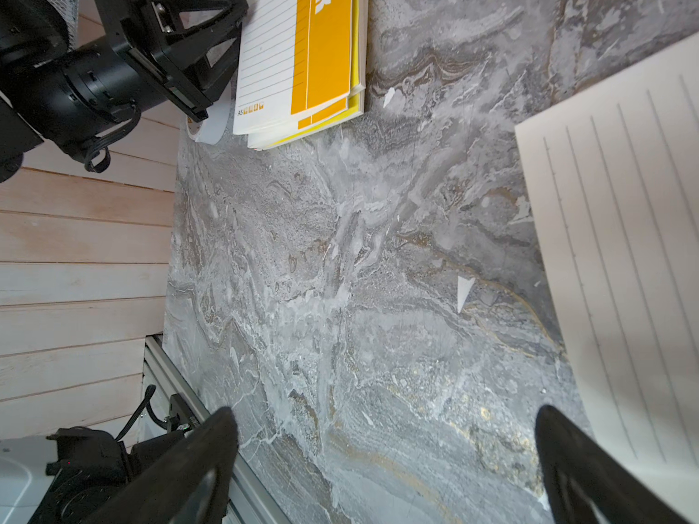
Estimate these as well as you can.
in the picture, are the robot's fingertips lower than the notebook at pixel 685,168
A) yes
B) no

A

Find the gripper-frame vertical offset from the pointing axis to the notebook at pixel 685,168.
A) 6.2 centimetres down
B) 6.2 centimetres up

B

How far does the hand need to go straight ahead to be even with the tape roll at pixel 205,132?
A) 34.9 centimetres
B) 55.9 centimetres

A

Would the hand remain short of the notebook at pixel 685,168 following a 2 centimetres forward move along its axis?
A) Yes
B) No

A

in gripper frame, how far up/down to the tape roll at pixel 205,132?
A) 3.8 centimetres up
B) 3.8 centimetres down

A

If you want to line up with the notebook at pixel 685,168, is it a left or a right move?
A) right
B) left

A

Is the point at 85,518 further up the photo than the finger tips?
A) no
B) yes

A

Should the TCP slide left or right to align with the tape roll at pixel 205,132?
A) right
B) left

B

